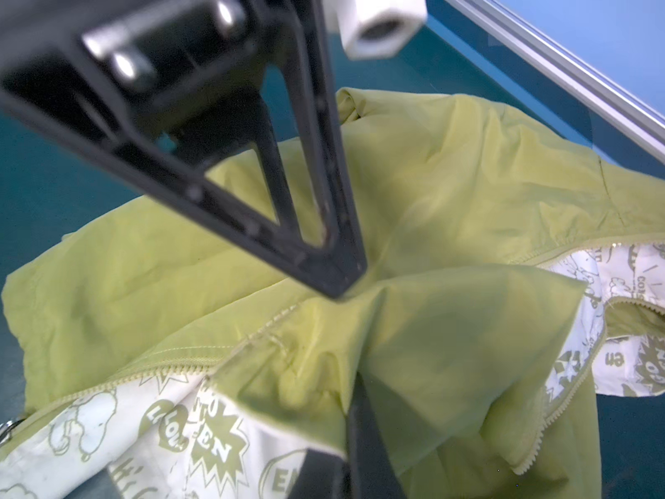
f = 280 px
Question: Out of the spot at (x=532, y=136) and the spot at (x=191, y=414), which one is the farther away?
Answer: The spot at (x=532, y=136).

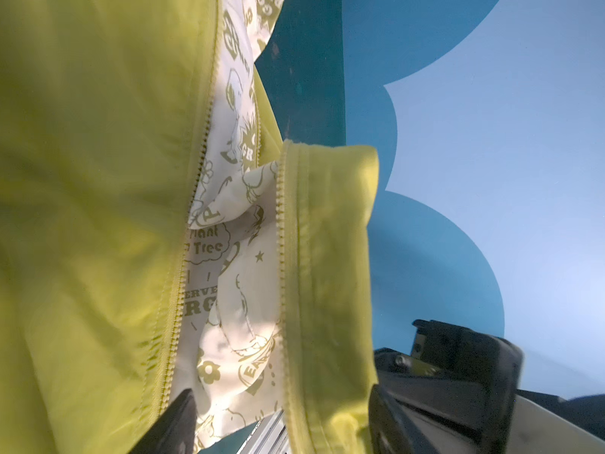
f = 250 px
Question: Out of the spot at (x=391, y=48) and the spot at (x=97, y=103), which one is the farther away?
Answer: The spot at (x=391, y=48).

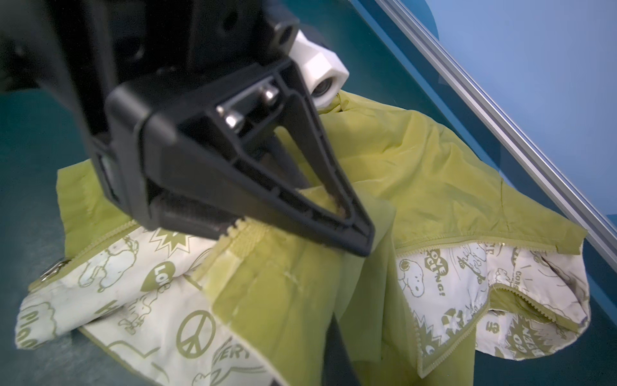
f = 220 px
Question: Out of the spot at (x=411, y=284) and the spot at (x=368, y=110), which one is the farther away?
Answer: The spot at (x=368, y=110).

